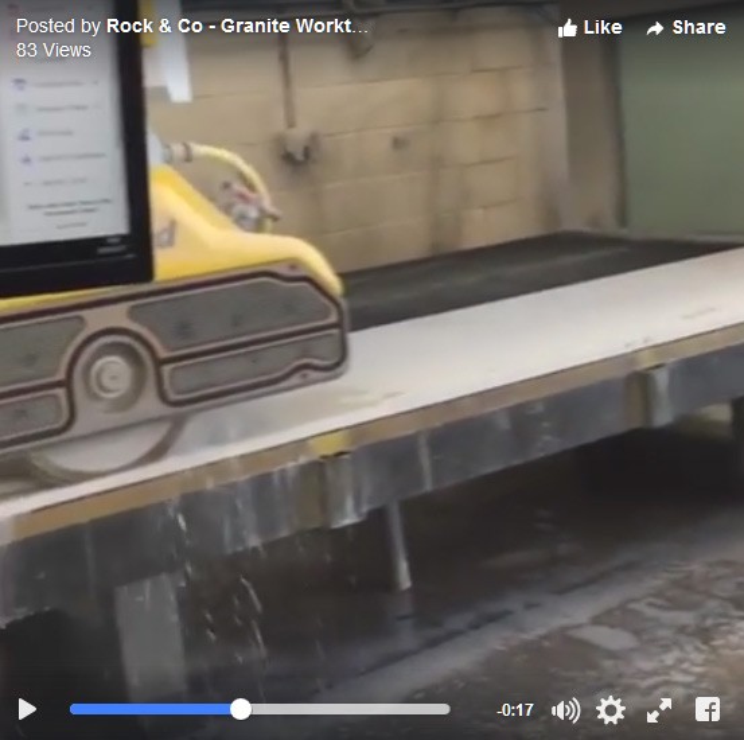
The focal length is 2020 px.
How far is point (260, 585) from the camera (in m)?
5.813
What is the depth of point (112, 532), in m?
4.447
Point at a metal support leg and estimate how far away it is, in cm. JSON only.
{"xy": [151, 638], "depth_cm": 486.8}
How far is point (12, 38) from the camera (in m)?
4.431
